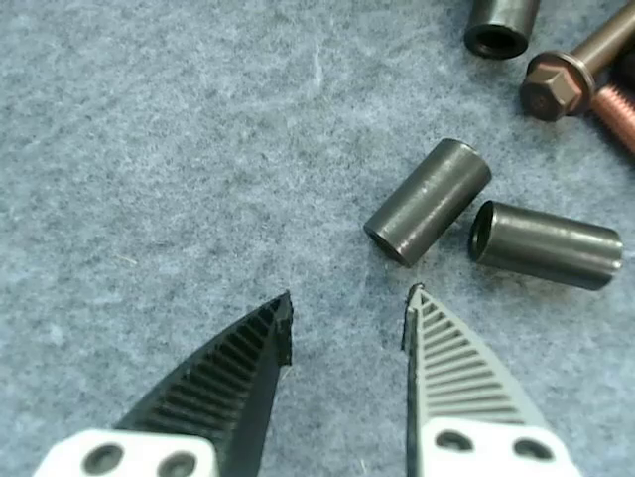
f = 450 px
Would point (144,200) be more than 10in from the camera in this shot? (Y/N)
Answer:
N
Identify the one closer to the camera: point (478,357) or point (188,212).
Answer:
point (478,357)
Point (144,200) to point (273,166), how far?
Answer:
1.6in
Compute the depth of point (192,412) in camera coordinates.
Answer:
3.4in
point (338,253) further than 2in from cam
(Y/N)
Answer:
Y
